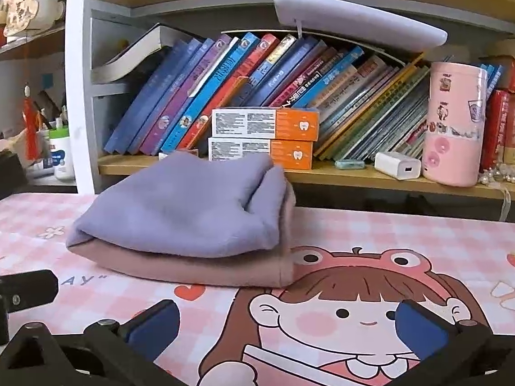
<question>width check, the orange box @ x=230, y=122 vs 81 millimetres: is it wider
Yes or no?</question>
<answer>No.</answer>
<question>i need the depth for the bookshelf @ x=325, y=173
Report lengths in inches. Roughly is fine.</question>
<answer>17 inches.</answer>
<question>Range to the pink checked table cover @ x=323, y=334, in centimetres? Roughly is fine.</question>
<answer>22 centimetres.</answer>
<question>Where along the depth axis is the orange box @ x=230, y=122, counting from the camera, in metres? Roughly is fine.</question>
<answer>0.44 metres.</answer>
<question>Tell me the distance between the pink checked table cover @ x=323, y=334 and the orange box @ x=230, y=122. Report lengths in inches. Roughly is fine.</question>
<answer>13 inches.</answer>
